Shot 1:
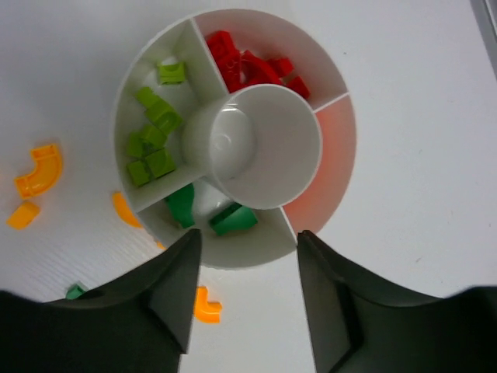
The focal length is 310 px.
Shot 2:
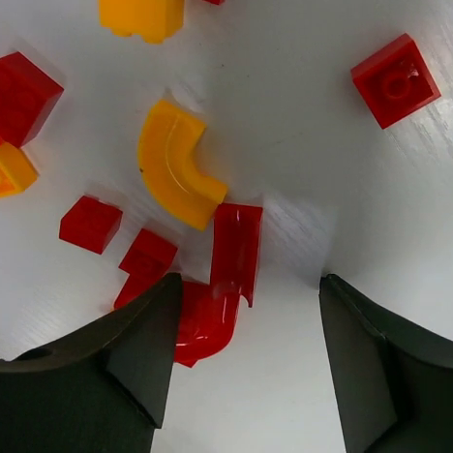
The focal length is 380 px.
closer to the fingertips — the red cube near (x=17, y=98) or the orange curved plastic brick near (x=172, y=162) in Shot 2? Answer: orange curved plastic brick
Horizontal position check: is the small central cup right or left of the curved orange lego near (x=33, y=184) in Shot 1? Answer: right
